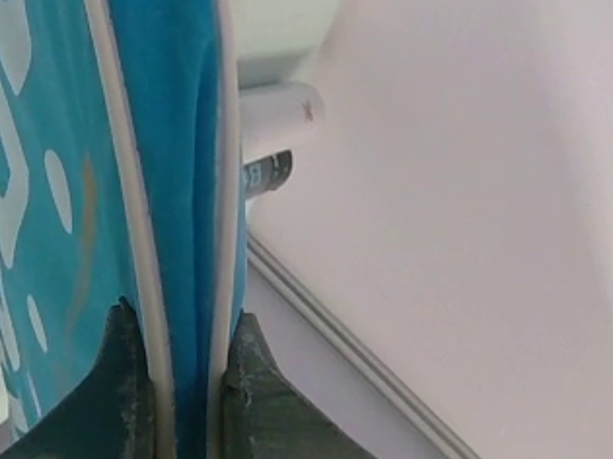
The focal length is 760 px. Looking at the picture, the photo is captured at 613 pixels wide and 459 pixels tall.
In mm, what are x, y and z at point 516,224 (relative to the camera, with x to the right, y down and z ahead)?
(207, -5, 792)

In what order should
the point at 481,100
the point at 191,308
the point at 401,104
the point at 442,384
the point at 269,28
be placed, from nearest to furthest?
the point at 191,308, the point at 269,28, the point at 481,100, the point at 401,104, the point at 442,384

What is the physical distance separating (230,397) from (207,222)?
29 mm

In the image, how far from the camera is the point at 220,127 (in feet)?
0.387

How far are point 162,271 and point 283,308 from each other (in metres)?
1.067

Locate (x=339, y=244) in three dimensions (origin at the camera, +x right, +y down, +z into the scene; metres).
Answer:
(0.041, 0.019, 1.022)

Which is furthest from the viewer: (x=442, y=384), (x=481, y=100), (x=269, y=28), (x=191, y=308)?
(x=442, y=384)

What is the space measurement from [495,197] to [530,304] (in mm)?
137

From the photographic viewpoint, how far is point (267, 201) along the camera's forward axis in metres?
1.082

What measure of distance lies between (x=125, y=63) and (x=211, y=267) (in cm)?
3.7

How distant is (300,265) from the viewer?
3.707ft

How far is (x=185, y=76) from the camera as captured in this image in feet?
0.387

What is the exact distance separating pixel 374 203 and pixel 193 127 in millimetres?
810

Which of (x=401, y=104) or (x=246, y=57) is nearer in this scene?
(x=246, y=57)

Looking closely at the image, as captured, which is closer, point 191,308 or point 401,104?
point 191,308

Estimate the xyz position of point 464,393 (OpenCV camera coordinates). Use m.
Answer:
(0.204, 0.217, 1.039)

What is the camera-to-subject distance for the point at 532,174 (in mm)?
739

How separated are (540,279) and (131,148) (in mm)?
749

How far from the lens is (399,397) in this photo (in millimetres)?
1131

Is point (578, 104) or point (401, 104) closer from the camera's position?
point (578, 104)

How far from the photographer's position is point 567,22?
0.625 metres

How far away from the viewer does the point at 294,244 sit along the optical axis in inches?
43.29

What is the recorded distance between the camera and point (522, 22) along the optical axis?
650 mm
